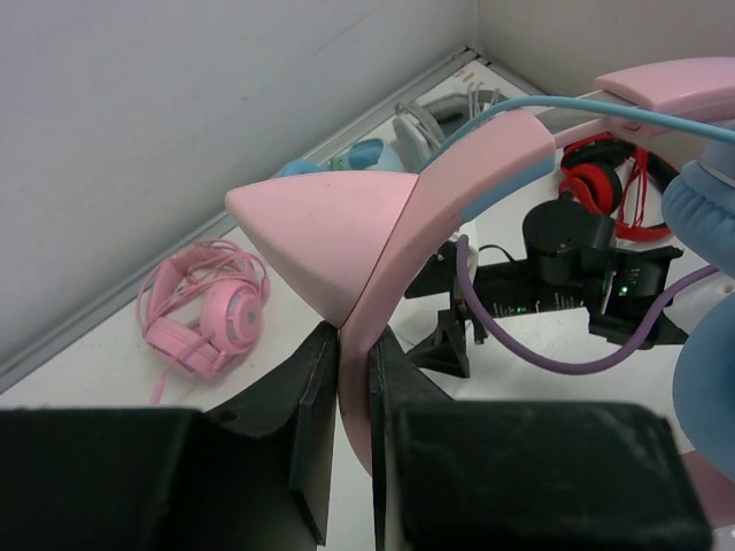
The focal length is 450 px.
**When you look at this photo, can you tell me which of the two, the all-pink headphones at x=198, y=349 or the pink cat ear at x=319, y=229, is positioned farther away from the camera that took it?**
all-pink headphones

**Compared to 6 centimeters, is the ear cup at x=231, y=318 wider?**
Yes.

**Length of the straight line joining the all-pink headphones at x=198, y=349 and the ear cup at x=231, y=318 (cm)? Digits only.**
5.5

